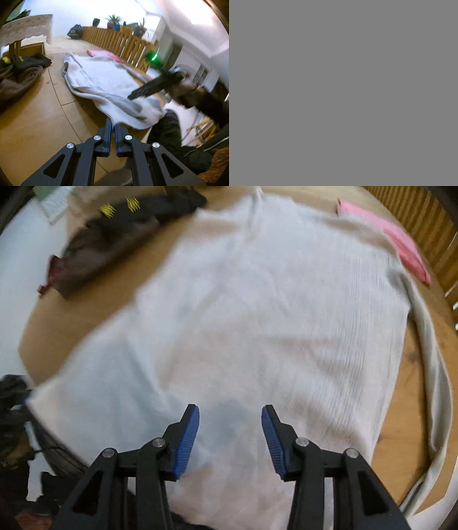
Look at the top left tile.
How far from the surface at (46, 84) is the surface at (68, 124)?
approx. 0.194 m
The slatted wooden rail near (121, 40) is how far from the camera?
approx. 0.801 m
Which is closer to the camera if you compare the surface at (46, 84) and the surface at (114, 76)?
the surface at (46, 84)
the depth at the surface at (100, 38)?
approx. 1.007 m
